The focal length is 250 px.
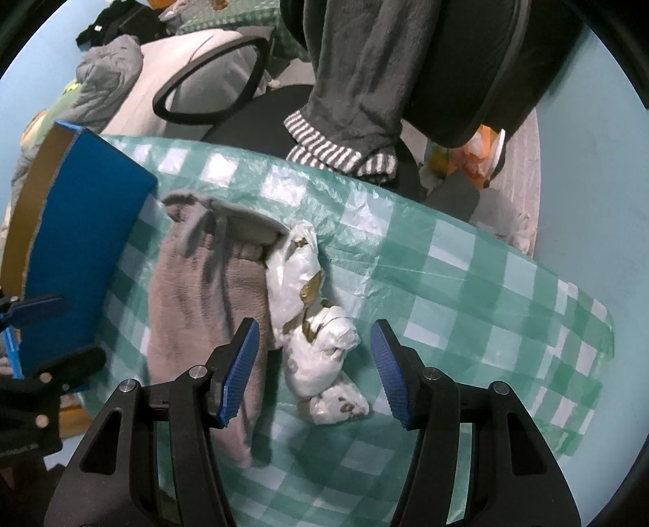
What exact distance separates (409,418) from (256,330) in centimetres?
7.8

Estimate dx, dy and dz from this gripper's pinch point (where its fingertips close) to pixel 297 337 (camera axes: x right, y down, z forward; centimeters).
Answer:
(-1.0, 0.5, 0.6)

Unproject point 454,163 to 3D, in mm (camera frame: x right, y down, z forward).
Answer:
(389, -274, 577)

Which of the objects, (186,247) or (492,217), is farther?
(492,217)

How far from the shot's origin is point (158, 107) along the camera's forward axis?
1.239ft

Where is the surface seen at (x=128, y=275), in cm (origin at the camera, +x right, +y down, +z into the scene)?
(-19.2, 1.3, 20.8)

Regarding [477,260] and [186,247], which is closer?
[186,247]

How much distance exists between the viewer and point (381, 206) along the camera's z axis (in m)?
0.18

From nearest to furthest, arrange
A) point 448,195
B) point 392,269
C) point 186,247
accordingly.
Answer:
point 186,247 → point 392,269 → point 448,195

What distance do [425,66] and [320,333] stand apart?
14.59 inches

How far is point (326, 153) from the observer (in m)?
0.42

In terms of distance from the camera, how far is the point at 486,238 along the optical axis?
16.3 centimetres

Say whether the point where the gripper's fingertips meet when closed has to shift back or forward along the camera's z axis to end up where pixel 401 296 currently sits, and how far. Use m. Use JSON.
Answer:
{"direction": "forward", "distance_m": 0.039}

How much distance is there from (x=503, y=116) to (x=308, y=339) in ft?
3.18

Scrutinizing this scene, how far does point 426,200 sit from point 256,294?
199mm

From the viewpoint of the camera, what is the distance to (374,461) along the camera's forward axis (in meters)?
0.15

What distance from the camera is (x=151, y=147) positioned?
234mm

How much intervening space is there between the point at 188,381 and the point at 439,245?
0.18 m

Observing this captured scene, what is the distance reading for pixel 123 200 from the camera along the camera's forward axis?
192mm

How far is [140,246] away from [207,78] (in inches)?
35.85

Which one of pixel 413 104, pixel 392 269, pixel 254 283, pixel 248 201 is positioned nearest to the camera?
pixel 254 283

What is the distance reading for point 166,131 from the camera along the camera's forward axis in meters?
0.71

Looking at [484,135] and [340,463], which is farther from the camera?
[484,135]

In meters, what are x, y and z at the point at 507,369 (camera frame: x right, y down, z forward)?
(0.155, 0.086, 0.142)

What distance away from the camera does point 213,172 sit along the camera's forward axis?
0.21 meters

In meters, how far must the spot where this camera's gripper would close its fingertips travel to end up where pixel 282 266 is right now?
0.04

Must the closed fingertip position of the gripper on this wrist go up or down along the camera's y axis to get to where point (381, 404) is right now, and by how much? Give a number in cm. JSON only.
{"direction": "down", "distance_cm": 6.6}
